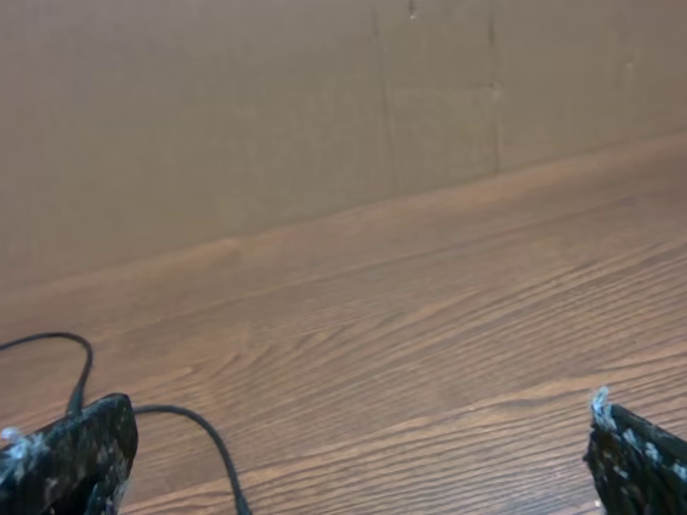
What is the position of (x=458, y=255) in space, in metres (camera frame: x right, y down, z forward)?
(0.119, -0.002, 0.472)

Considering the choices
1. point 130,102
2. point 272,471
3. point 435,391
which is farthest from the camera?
point 130,102

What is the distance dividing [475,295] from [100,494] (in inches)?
14.16

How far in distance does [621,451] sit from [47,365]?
0.492 m

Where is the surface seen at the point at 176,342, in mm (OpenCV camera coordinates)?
(-153, 79, 437)

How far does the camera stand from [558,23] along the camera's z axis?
570 mm

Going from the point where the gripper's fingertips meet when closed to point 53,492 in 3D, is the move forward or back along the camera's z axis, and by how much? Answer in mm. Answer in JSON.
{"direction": "back", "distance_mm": 21}

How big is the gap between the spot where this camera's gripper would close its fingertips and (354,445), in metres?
0.219

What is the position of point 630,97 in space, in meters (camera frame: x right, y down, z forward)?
(0.403, -0.224, 0.626)

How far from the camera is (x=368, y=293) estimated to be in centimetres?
44.3

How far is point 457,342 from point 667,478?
0.296 metres

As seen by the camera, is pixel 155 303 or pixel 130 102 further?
pixel 130 102

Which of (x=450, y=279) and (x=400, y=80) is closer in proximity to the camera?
(x=450, y=279)

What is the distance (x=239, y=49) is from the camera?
534 mm

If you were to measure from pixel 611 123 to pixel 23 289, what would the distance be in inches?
32.22

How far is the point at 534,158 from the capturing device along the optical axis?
64.4 cm

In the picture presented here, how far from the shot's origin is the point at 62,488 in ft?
0.251

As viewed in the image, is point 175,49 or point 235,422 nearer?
point 235,422

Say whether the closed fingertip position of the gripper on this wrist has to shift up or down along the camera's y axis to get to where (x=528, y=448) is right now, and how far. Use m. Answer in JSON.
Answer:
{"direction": "down", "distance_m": 0.079}

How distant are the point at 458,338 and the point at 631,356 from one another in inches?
4.79

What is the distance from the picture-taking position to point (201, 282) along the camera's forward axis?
0.530 metres

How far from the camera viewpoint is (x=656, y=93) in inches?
24.72

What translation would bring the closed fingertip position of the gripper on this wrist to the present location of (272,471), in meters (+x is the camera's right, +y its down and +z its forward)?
(-0.048, 0.100, 0.198)

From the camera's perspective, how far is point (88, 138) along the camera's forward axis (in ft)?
1.810

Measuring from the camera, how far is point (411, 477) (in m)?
0.269

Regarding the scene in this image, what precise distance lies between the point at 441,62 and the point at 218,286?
0.381m

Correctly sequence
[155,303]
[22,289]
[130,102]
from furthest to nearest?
[22,289] → [130,102] → [155,303]
